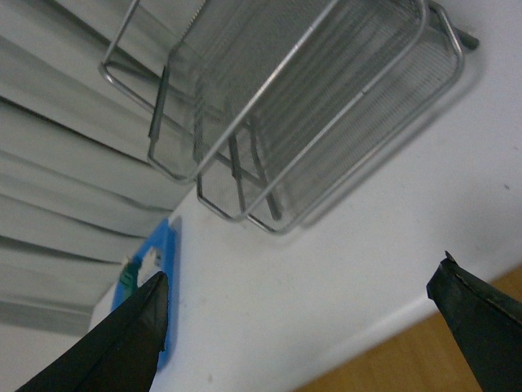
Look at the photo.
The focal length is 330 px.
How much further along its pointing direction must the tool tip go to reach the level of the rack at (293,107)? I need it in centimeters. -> 44.1
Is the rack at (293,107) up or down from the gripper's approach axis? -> down
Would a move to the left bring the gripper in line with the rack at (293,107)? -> No
